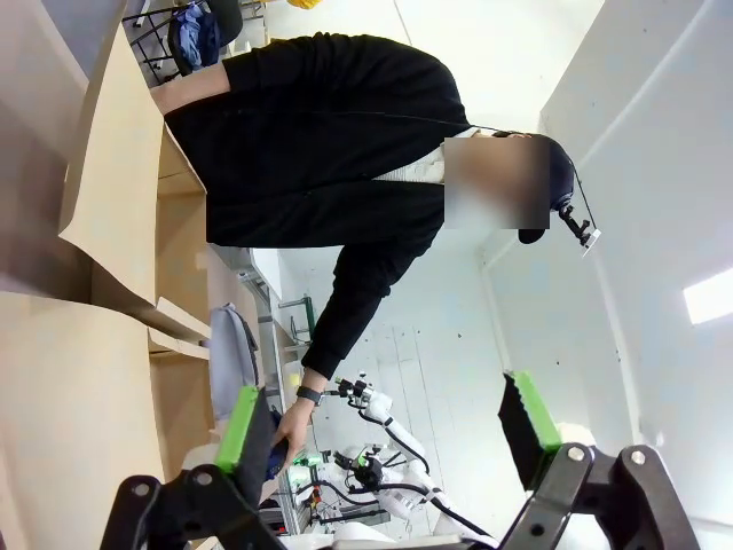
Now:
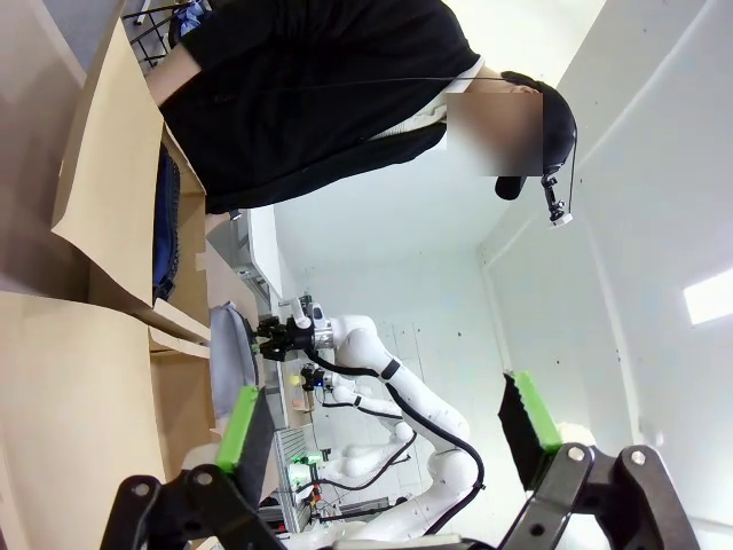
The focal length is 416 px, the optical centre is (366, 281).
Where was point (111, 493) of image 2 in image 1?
[111, 493]
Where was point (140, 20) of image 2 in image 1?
[139, 22]
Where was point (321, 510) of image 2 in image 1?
[321, 512]
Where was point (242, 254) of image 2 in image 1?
[242, 257]
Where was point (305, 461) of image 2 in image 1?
[305, 462]
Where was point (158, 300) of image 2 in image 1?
[161, 299]
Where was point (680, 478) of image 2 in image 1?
[681, 478]
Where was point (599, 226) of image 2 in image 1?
[599, 227]
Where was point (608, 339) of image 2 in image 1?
[608, 340]
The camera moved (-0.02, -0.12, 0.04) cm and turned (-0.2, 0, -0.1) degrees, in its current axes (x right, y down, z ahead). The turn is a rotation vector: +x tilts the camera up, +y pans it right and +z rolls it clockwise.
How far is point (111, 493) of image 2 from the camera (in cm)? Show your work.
Match in image 1: (111, 493)
Lens distortion: too large to triangulate
Depth: about 23.4 cm
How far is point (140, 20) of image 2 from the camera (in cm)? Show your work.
Match in image 1: (139, 22)
Lens distortion: too large to triangulate
Depth: about 176.6 cm
